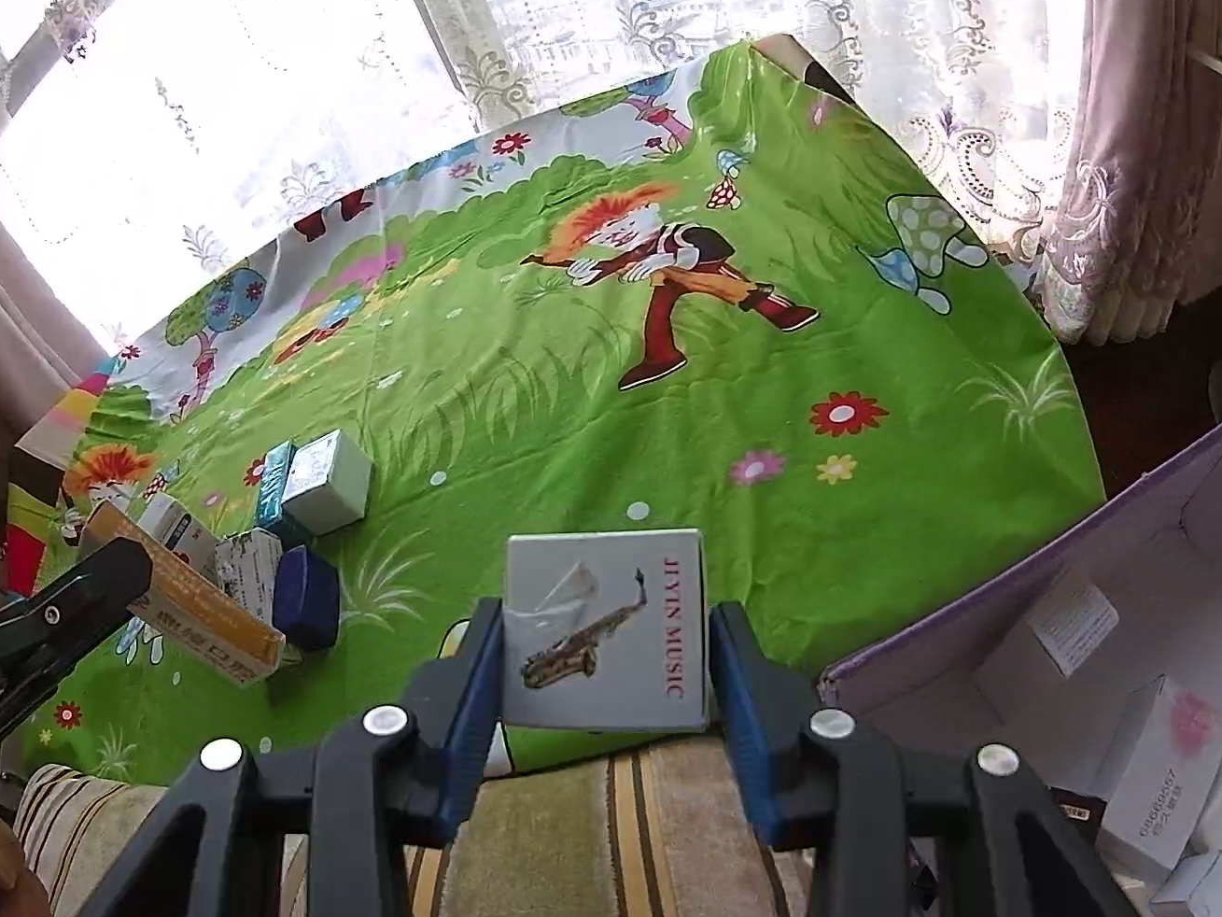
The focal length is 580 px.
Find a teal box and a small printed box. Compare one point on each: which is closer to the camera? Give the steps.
Teal box: pixel (273, 519), depth: about 28.9 cm
Small printed box: pixel (605, 616), depth: about 10.7 cm
Comparison: 10.7 < 28.9
Closer: small printed box
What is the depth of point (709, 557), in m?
0.232
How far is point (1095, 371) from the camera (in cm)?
83.1
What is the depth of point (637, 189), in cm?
47.1
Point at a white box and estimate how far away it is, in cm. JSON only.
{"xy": [325, 490], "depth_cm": 28.8}
